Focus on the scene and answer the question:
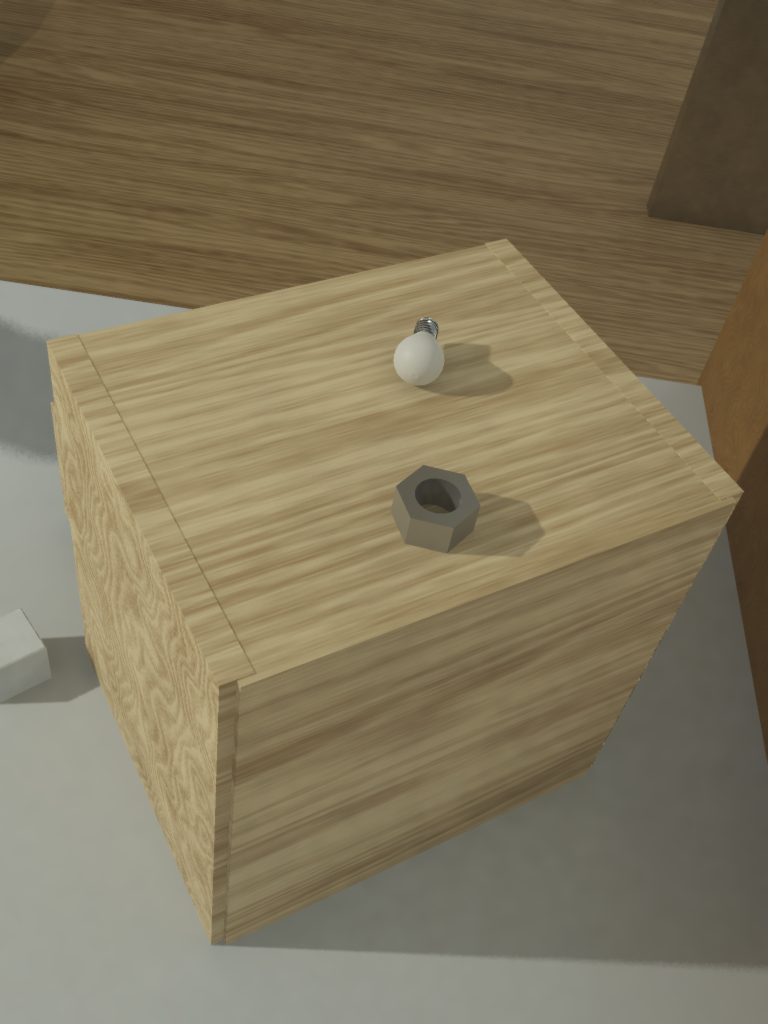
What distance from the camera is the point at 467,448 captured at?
20.24 inches

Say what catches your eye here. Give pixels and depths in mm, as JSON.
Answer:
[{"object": "bulb", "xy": [420, 354], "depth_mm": 520}]

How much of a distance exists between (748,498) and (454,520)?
0.452m

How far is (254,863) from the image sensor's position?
1.792 feet

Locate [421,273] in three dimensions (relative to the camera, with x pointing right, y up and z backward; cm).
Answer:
(2.0, 13.0, -59.9)

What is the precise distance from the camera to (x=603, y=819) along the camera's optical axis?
0.693 m

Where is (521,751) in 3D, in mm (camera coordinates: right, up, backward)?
(77, -135, -619)

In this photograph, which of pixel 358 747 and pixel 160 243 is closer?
pixel 358 747

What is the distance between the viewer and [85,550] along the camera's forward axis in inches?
23.77

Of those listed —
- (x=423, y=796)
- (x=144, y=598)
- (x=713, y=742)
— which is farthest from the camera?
(x=713, y=742)

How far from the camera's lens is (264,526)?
1.532ft

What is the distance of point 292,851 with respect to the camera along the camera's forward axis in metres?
0.559

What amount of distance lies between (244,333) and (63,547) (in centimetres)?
30.2

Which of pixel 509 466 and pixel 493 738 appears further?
pixel 493 738

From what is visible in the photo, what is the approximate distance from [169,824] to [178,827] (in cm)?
2.8

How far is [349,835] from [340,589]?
7.57 inches

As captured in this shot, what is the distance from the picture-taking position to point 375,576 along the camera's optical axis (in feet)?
1.499

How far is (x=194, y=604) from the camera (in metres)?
0.435
